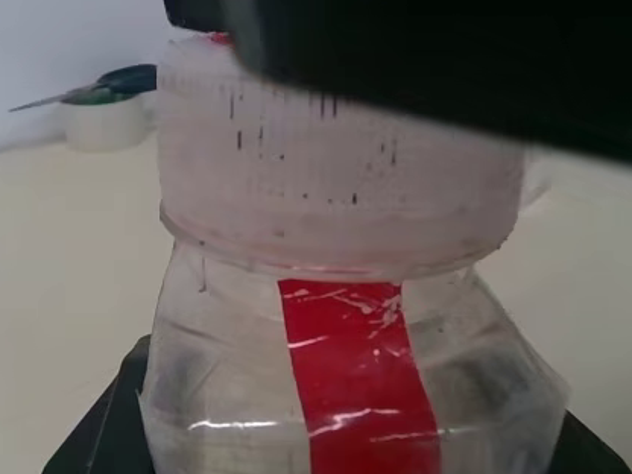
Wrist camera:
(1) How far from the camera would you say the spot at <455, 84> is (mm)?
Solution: Looks like 59 mm.
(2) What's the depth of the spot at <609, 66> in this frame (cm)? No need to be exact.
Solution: About 5 cm from the camera.
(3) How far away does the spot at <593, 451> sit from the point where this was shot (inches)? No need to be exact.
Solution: Depth: 3 in.
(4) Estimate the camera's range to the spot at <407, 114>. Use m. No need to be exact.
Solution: About 0.07 m from the camera.
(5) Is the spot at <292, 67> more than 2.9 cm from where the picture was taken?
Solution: Yes
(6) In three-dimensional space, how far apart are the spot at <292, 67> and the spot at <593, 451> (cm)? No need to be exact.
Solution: They're about 5 cm apart.
